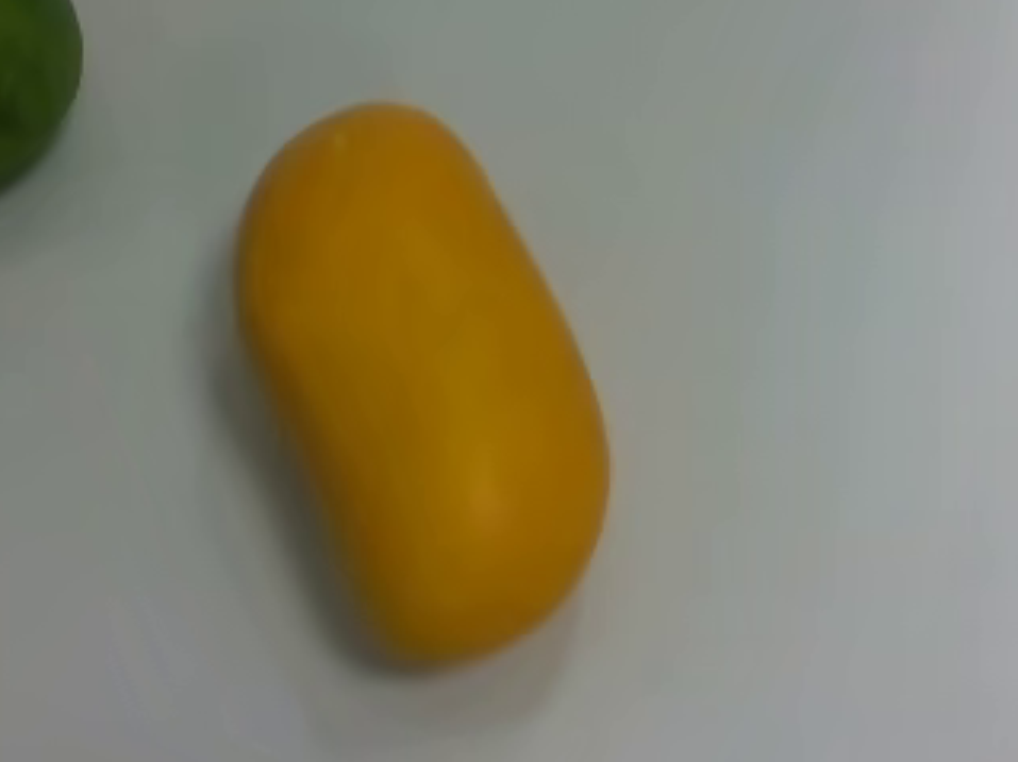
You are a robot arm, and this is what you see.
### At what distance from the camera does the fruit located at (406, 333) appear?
around 29.0 centimeters

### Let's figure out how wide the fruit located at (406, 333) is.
around 4.6 centimeters

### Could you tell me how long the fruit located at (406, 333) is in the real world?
around 8.8 centimeters

